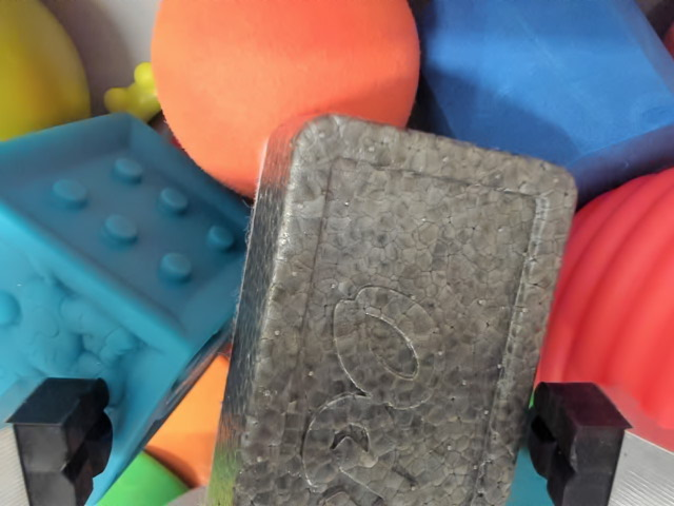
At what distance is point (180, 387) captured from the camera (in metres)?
0.116

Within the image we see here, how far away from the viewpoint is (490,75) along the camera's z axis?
114 millimetres

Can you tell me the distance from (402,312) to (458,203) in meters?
0.020

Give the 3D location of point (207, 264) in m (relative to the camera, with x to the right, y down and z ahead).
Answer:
(-0.030, 0.002, 0.116)

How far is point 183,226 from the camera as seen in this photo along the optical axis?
0.120 metres

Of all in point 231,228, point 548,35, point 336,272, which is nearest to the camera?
point 336,272

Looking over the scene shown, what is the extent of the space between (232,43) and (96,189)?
0.042 m

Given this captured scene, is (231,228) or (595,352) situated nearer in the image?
(595,352)

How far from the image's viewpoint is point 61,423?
3.35 inches

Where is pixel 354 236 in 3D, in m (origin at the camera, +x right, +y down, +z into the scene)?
(0.001, -0.003, 0.084)

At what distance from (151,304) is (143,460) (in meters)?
0.099

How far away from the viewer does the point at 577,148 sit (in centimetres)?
10.4

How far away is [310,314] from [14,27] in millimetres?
97

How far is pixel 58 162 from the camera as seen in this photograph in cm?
11.0

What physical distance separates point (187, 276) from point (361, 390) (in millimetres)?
44

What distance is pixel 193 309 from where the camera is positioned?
103 mm

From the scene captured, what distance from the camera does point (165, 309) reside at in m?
0.099

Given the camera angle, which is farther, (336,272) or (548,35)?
(548,35)

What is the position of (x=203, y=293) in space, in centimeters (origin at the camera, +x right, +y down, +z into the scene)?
(-2.9, 0.8, 10.8)

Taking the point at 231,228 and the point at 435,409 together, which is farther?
the point at 231,228

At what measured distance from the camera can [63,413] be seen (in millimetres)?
87

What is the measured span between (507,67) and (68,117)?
10.4cm

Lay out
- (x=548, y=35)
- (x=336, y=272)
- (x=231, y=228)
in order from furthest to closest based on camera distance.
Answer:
(x=231, y=228)
(x=548, y=35)
(x=336, y=272)
